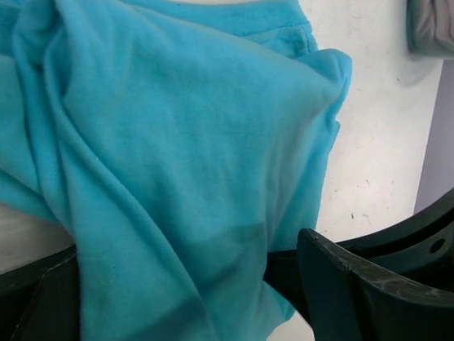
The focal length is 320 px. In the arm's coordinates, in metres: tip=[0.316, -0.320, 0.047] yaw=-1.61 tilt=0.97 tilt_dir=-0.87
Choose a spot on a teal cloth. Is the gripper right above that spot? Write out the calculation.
Teal cloth: pixel (169, 130)
Where the gripper would land: (208, 234)
Offset right in the image: about -0.019 m
Offset up in the image: about 0.048 m
Image right, in the arm's axes = (cos(yaw), sin(yaw)) = (cos(-1.61), sin(-1.61)) = (-0.039, -0.999)
Image up, in the arm's axes = (-sin(yaw), cos(yaw)) = (0.999, -0.039)
Move = offset right * image right + offset up * image up = -0.019 * (-0.039, -0.999) + 0.048 * (0.999, -0.039) = (0.049, 0.017) m
New position = tip + move = (0.316, -0.320) + (0.049, 0.017) = (0.365, -0.303) m
Distance to move = sqrt(0.049^2 + 0.017^2) = 0.052 m
Lined up (within 0.02 m)? 0.052 >= 0.02, so no
